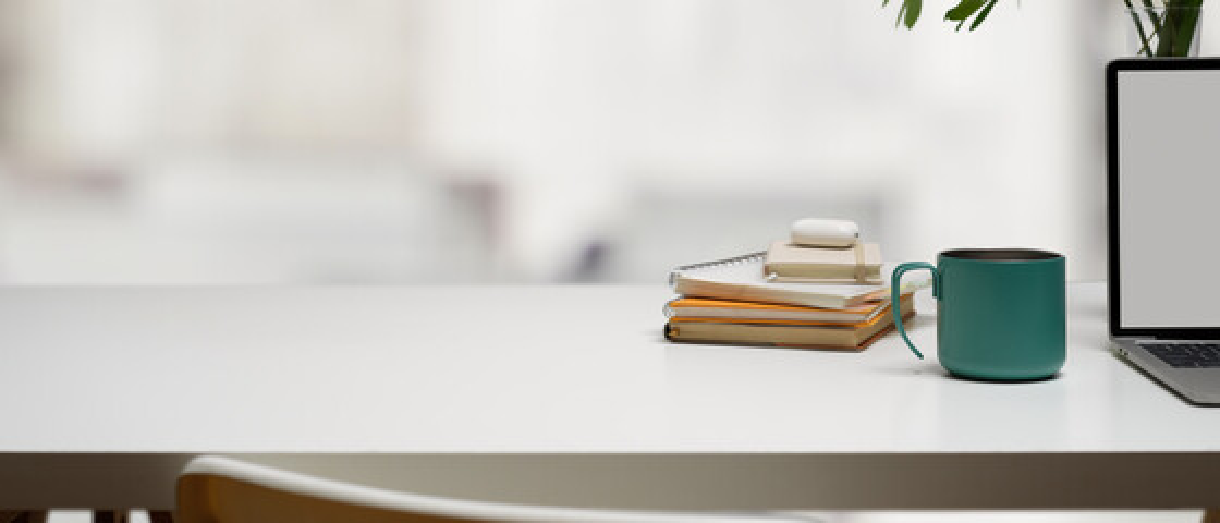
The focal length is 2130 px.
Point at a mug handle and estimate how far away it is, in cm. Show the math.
Position in the image: (898, 295)
Edge pixels: (907, 345), (916, 262)
Apparent size = √((916 − 907)² + (345 − 262)²) = 83 px
Physical size ≈ 5.6 cm
Distance = focal length × physical size ÷ apparent size = 2130 × 5.6 ÷ 83 = 143.7 cm
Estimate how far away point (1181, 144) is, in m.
1.471
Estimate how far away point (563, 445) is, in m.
1.212
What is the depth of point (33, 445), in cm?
121.2
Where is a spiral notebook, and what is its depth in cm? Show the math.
Position in the image: (785, 293)
Edge pixels: (669, 277), (926, 286)
Apparent size = √((926 − 669)² + (286 − 277)²) = 257 px
Physical size ≈ 18.1 cm
Distance = focal length × physical size ÷ apparent size = 2130 × 18.1 ÷ 257 = 150.0 cm
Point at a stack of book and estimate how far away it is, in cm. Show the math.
Position in the image: (781, 306)
Edge pixels: (669, 303), (913, 312)
Apparent size = √((913 − 669)² + (312 − 303)²) = 244 px
Physical size ≈ 16.9 cm
Distance = focal length × physical size ÷ apparent size = 2130 × 16.9 ÷ 244 = 147.5 cm
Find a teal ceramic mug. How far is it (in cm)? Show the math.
Position in the image: (996, 312)
Edge pixels: (892, 282), (1066, 332)
Apparent size = √((1066 − 892)² + (332 − 282)²) = 181 px
Physical size ≈ 11.5 cm
Distance = focal length × physical size ÷ apparent size = 2130 × 11.5 ÷ 181 = 135.3 cm
